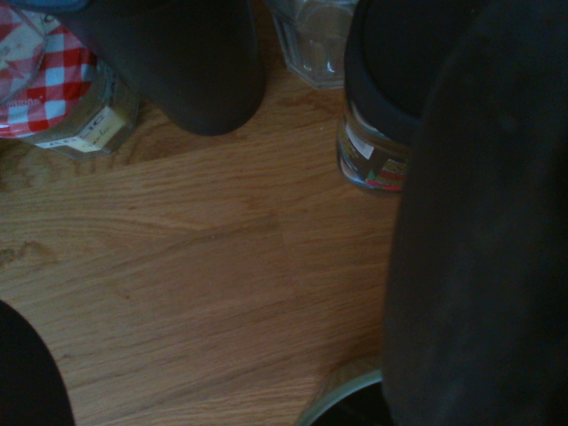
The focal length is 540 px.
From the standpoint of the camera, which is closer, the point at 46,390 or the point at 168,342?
the point at 46,390

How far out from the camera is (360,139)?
0.759 ft

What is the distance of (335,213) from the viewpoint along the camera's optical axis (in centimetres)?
34.0

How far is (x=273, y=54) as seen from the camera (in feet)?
1.163

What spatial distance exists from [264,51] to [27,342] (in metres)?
0.265

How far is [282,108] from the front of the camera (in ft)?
1.148

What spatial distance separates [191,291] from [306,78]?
0.153 meters

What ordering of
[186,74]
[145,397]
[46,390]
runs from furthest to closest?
[145,397], [186,74], [46,390]

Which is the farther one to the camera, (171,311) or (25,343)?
(171,311)

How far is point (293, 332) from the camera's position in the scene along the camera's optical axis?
0.332 m

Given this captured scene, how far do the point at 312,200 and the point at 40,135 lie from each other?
16.0 cm

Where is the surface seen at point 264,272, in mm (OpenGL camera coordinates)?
(-13, -40, -337)

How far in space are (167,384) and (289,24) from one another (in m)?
0.221

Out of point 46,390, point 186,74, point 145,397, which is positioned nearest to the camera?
point 46,390

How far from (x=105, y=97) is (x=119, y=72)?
52 mm

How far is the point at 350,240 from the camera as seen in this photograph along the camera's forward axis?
1.109 ft

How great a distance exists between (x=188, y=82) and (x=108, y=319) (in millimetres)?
168

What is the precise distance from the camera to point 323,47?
0.927ft

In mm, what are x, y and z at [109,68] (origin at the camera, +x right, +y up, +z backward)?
(-91, 73, -283)

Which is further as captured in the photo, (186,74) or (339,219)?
(339,219)

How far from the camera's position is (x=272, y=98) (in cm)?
35.1

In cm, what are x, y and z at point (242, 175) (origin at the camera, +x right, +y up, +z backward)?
(-2.7, 2.1, -34.5)

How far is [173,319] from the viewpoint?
0.335 metres
